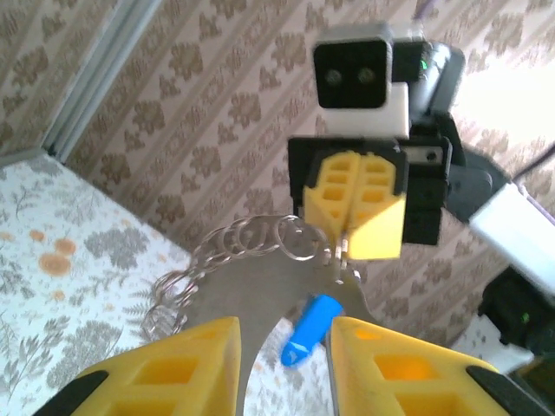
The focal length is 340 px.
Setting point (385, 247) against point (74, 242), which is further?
point (74, 242)

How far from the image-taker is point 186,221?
75.3 centimetres

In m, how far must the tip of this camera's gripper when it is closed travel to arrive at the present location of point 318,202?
0.085

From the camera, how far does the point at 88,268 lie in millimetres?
498

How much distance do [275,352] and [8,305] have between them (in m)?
0.429

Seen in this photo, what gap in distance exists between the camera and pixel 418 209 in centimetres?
21.5

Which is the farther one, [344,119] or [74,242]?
[74,242]

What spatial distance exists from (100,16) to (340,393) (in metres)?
0.674

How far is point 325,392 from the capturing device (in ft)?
2.137

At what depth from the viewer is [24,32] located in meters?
0.444

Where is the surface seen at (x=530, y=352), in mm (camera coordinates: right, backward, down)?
(297, -397, 171)

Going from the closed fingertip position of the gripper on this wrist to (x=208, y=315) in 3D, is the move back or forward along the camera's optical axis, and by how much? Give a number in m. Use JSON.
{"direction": "forward", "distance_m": 0.046}

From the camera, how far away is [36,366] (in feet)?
1.167

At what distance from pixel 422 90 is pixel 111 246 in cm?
52.0

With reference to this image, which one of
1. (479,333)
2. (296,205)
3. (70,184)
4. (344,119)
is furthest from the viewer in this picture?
(70,184)

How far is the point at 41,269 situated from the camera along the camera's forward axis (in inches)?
17.46

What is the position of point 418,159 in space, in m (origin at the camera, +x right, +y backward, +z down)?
(0.087, -0.213, -0.031)

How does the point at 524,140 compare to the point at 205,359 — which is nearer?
the point at 205,359

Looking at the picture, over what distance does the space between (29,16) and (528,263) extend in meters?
0.665

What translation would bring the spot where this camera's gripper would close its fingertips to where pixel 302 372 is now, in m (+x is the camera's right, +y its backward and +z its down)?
(0.040, -0.556, 0.282)

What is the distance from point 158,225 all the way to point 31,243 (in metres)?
0.305

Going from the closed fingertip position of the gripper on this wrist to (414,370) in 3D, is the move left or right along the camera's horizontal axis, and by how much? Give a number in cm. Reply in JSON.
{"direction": "right", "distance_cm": 2.6}

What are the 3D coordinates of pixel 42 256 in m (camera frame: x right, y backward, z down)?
(-0.326, -0.459, 0.066)

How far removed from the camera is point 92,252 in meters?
0.525

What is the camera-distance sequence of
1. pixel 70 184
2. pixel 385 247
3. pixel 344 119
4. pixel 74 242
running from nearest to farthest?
pixel 385 247
pixel 344 119
pixel 74 242
pixel 70 184

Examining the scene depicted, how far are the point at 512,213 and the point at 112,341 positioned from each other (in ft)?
1.596

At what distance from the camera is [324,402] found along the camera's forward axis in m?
0.626
